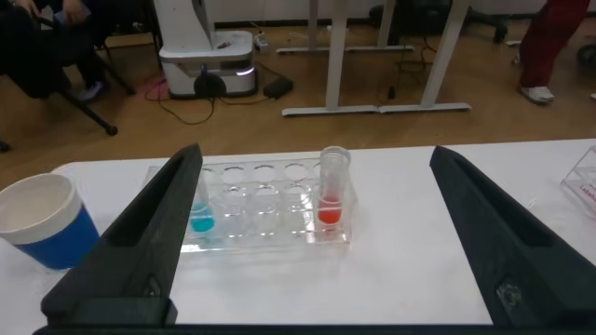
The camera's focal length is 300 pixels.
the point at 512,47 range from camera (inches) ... 102.9
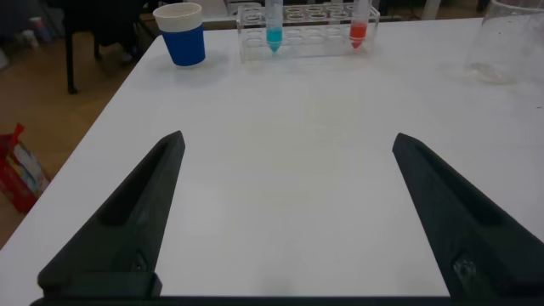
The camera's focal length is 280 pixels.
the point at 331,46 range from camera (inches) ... 20.1
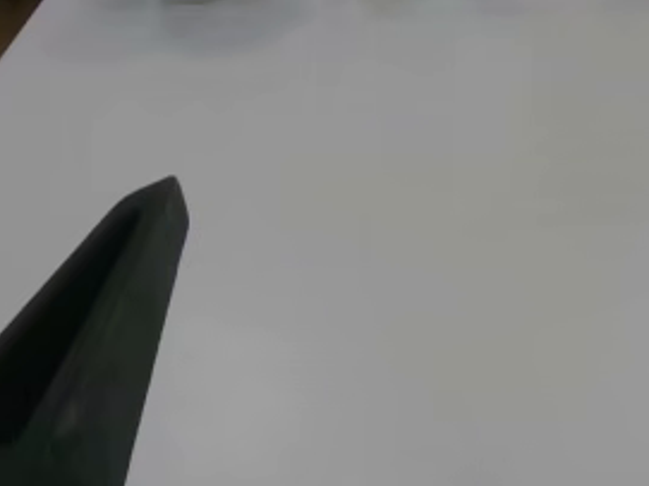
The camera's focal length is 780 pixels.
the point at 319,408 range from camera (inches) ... 10.5
